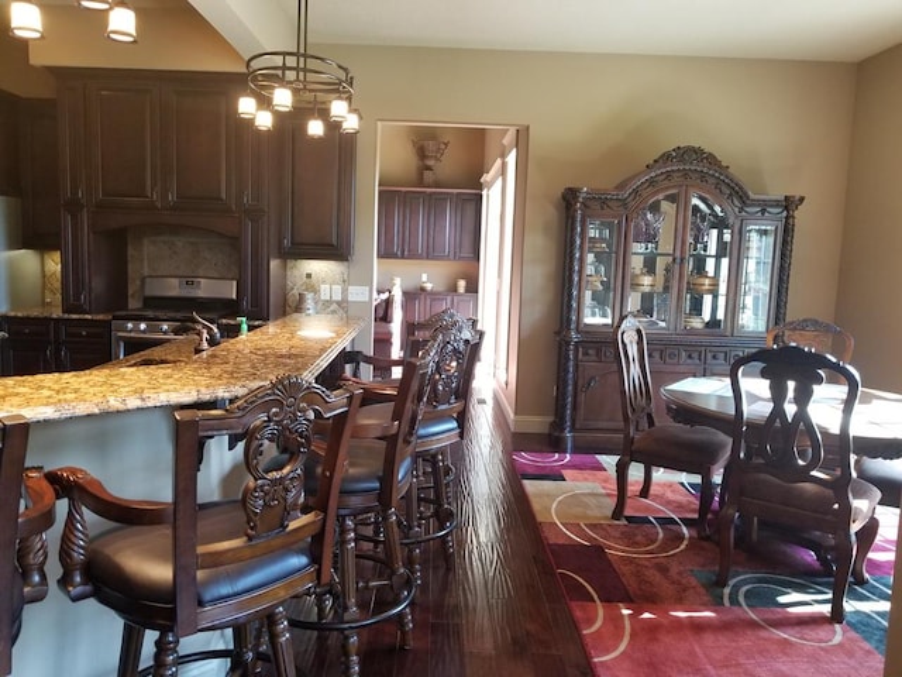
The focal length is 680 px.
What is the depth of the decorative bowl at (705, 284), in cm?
500.0
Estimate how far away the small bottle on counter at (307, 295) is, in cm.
518.4
